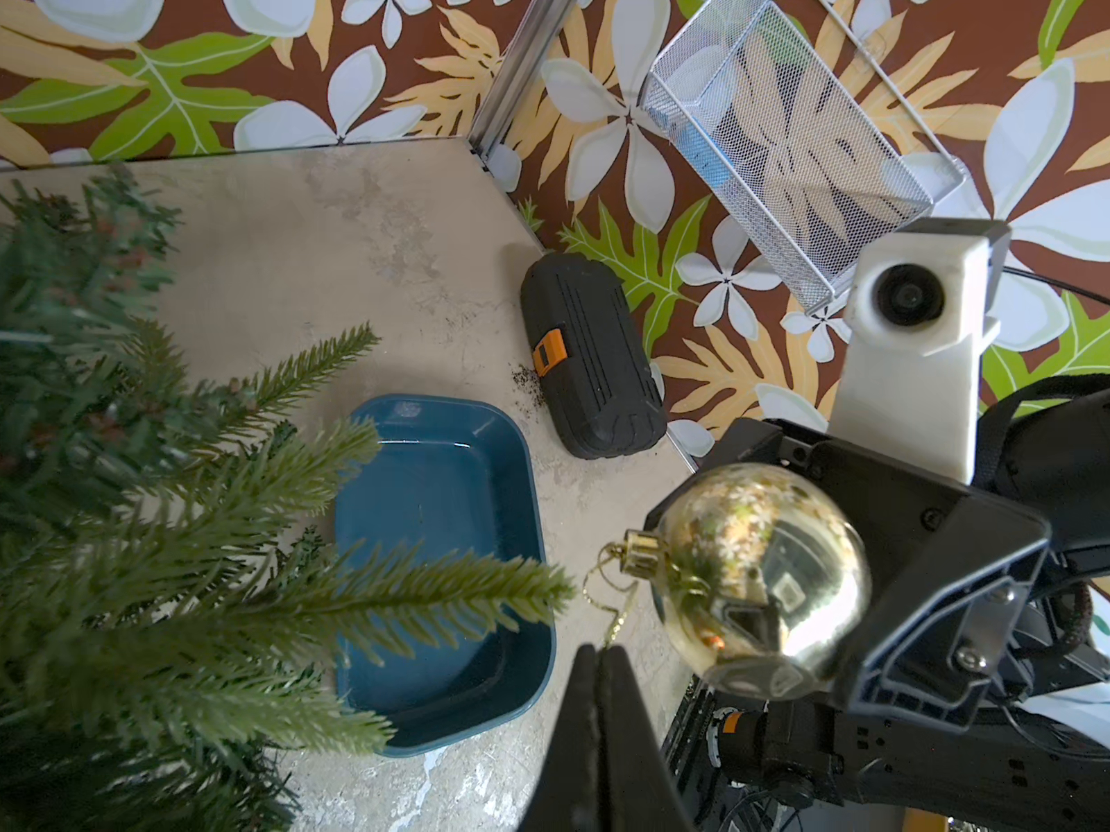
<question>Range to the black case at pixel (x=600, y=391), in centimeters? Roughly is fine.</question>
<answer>54 cm</answer>
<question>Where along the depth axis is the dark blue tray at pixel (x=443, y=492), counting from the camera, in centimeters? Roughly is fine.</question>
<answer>45 cm</answer>
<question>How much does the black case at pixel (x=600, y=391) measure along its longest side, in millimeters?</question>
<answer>253 mm</answer>
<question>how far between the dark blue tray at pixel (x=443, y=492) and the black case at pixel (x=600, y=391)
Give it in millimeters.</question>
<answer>201 mm</answer>
